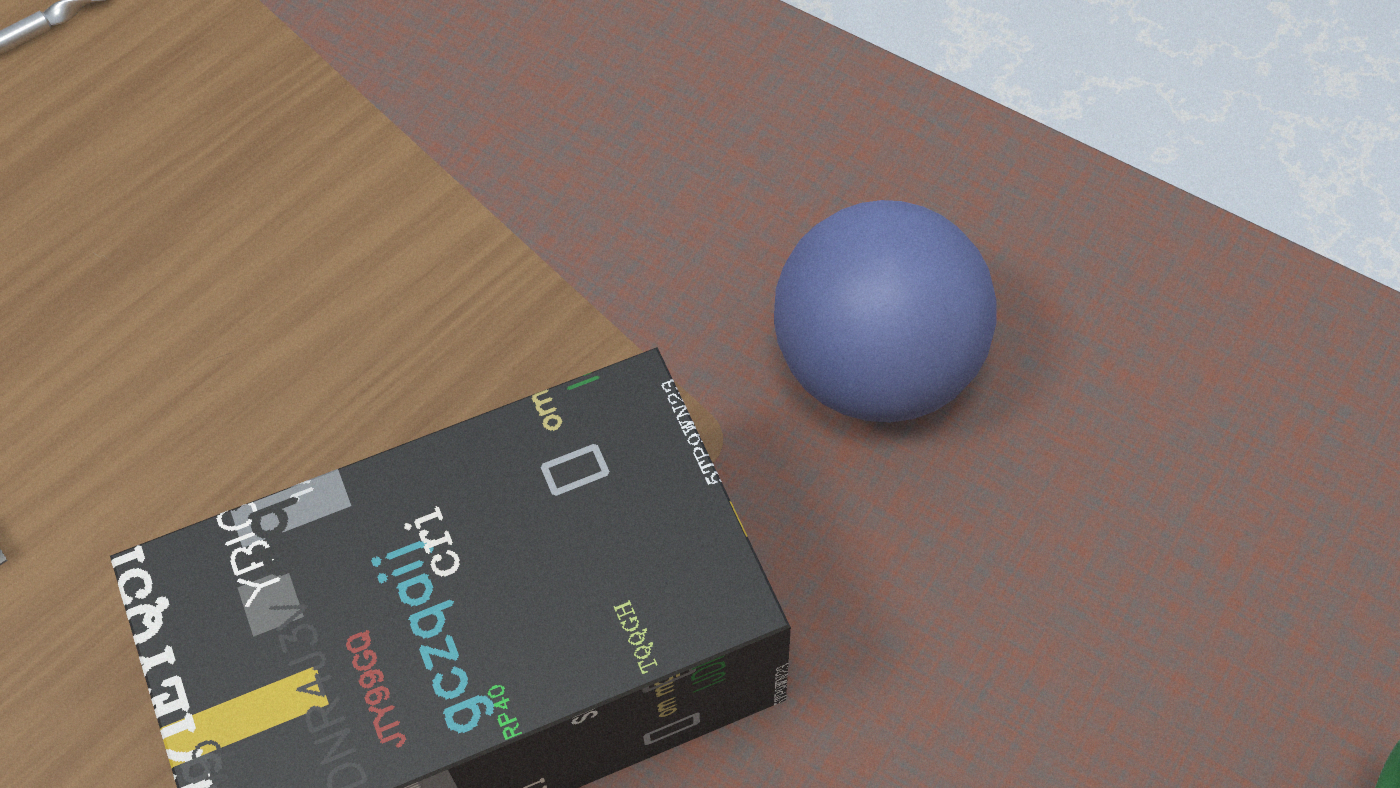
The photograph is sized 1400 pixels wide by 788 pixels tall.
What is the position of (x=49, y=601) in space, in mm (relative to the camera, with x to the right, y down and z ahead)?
(-195, 62, 533)

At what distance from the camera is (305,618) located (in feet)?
1.51

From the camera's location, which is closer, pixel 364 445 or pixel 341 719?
pixel 341 719

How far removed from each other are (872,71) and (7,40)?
0.998 ft

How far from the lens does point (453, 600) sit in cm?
46.3

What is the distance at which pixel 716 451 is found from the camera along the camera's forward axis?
0.55 m

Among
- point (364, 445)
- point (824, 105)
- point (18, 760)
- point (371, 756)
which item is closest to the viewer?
point (371, 756)

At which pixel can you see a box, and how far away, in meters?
(466, 606), 0.462 meters

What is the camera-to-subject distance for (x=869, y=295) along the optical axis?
0.50 meters

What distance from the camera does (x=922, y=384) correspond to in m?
0.51

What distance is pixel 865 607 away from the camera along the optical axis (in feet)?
1.73

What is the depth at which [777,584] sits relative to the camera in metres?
0.53

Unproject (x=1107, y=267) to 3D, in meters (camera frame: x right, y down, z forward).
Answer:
(0.133, -0.041, 0.579)

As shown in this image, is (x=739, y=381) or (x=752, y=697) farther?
(x=739, y=381)

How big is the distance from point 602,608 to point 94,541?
0.18 m

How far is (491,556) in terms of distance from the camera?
18.44 inches

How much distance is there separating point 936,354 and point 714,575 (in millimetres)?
96

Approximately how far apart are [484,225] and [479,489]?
14.1cm
